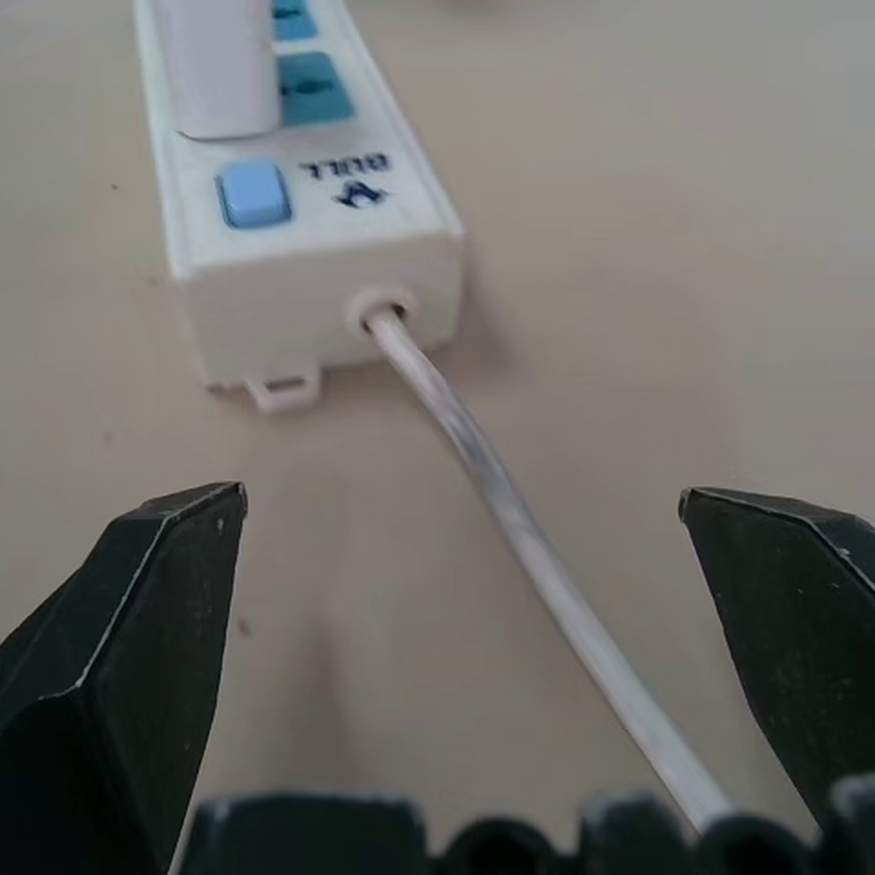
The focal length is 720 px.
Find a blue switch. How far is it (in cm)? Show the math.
Position in the image: (248, 192)
Edges: (221, 201), (284, 185)
Size in the image = √((284 - 221)² + (201 - 185)²) = 65 px
Real size ≈ 1.3 cm
Distance from the camera = focal length × real size / size in the image = 720 × 1.3 / 65 = 14.4 cm
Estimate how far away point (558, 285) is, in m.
0.184
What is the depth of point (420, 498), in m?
0.141
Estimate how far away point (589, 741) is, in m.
0.111
